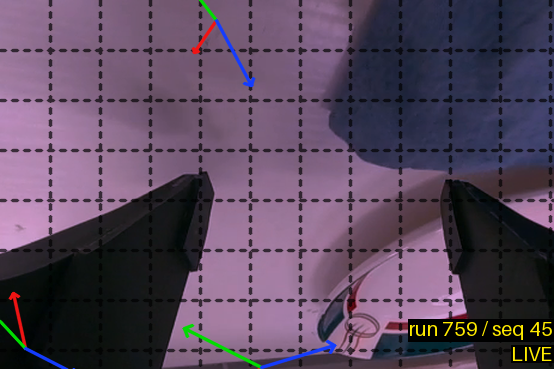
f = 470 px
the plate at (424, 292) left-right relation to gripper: right
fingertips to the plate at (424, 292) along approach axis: 1.3 in
